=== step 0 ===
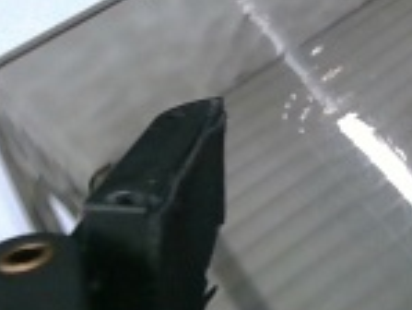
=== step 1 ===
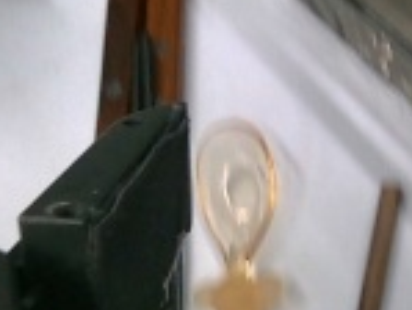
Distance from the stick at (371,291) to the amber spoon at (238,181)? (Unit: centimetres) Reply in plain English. The 3D distance between the amber spoon at (238,181) and the stick at (371,291) comes to 5.9 centimeters.
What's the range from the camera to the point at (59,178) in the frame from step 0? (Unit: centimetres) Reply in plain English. The point at (59,178) in the frame from step 0 lies at roughly 22.6 centimeters from the camera.
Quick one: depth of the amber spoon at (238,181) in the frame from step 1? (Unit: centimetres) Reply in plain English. The amber spoon at (238,181) in the frame from step 1 appears at a camera distance of 21.2 centimeters.
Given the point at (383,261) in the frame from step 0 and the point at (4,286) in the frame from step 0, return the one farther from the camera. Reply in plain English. Looking at the point at (383,261) in the frame from step 0 and the point at (4,286) in the frame from step 0, the one further back is the point at (383,261) in the frame from step 0.
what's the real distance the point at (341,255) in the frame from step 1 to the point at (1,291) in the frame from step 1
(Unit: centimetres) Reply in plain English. The 3D distance between the point at (341,255) in the frame from step 1 and the point at (1,291) in the frame from step 1 comes to 13.9 centimeters.
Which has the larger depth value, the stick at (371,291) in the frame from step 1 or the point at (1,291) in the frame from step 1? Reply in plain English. In terms of distance to the camera, between the stick at (371,291) in the frame from step 1 and the point at (1,291) in the frame from step 1 the larger belongs to the stick at (371,291) in the frame from step 1.
